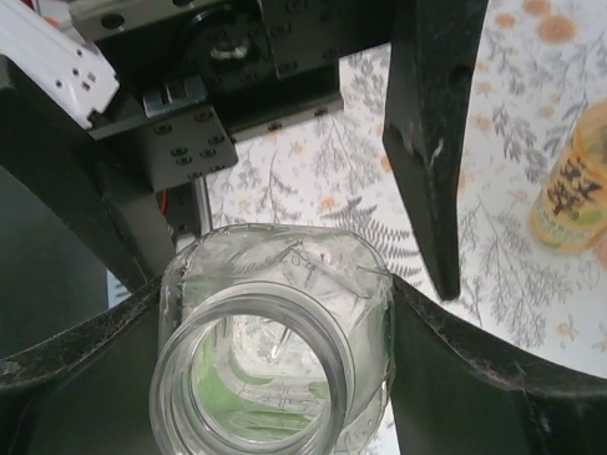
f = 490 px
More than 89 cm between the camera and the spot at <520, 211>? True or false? False.
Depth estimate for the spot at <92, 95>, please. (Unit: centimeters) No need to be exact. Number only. 43
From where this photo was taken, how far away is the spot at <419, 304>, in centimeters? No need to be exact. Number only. 11
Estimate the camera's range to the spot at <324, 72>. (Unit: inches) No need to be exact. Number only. 7
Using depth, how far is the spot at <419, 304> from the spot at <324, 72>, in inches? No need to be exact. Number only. 4
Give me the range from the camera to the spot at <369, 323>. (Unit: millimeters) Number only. 117
